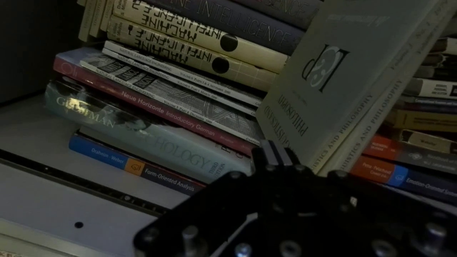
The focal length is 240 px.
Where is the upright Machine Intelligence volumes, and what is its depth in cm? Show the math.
Pixel: (200, 53)
Edges: (187, 65), (194, 45)
Span in the image = √((194 − 187)² + (65 − 45)²) = 21 px
True span ≈ 2.8 cm
Depth = focal length × true span ÷ span in the image = 240 × 2.8 ÷ 21 = 32.0 cm
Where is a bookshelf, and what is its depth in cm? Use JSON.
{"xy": [35, 199], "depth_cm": 25.3}
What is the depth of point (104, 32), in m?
0.327
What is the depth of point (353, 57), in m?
0.187
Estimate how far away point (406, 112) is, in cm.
35.7
